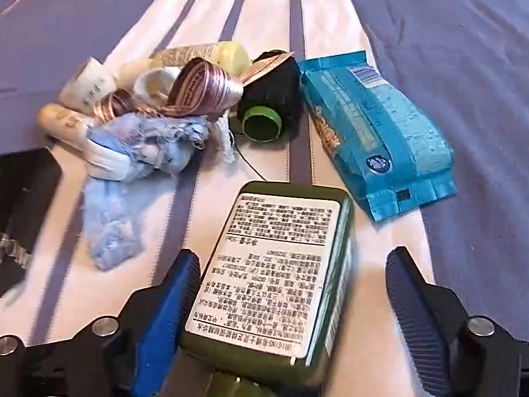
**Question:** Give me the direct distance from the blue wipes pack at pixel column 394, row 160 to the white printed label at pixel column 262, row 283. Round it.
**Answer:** 7 centimetres

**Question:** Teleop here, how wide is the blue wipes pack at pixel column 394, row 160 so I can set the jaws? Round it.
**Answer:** 4 centimetres

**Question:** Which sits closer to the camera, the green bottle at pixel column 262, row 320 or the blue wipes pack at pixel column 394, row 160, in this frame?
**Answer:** the green bottle

